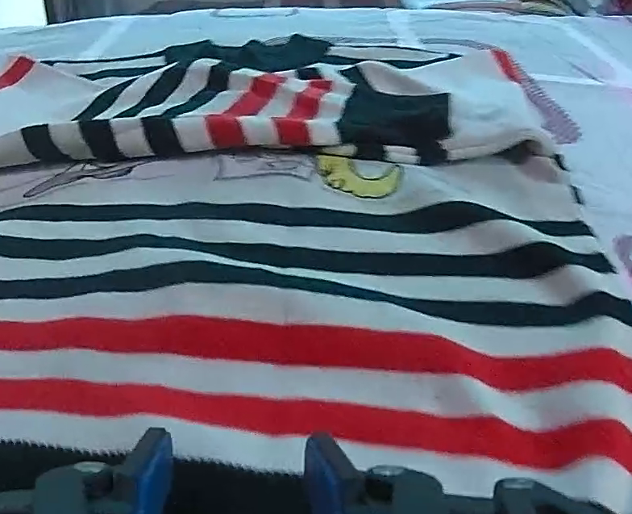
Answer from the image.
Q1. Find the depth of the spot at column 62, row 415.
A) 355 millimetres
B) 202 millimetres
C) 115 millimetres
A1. B)

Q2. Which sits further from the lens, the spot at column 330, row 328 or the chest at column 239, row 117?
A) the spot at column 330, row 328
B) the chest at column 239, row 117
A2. B)

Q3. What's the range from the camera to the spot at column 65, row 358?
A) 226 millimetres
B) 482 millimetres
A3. A)

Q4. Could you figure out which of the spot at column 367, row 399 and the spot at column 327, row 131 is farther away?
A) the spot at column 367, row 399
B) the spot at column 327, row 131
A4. B)

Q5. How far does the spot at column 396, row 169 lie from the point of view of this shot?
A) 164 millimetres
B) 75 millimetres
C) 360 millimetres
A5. C)

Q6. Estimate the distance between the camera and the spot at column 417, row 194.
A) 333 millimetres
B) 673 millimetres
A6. A)

